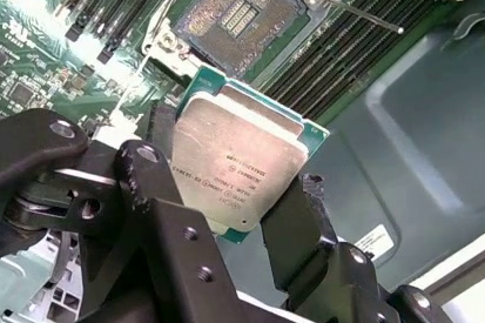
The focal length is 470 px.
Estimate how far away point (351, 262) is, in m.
0.118
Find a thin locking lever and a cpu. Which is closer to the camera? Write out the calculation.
Thin locking lever: pixel (364, 15), depth ≈ 26.3 cm
Cpu: pixel (240, 167), depth ≈ 14.7 cm
Comparison: 14.7 < 26.3
Answer: cpu
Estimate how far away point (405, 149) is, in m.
0.237
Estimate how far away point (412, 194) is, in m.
0.215
